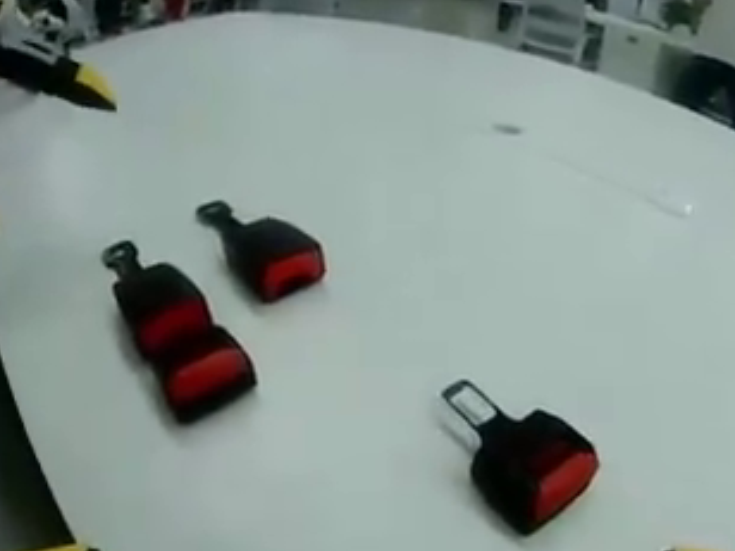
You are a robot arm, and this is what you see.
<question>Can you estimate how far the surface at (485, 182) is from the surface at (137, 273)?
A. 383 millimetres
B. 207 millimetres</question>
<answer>A. 383 millimetres</answer>
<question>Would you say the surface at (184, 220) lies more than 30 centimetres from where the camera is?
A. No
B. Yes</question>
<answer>B. Yes</answer>
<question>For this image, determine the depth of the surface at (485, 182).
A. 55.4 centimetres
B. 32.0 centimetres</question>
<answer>A. 55.4 centimetres</answer>
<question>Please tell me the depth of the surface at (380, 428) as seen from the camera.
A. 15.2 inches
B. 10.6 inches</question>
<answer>B. 10.6 inches</answer>
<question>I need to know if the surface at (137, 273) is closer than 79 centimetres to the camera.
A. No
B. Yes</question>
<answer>B. Yes</answer>
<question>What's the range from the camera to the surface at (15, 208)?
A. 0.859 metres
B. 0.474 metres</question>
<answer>B. 0.474 metres</answer>
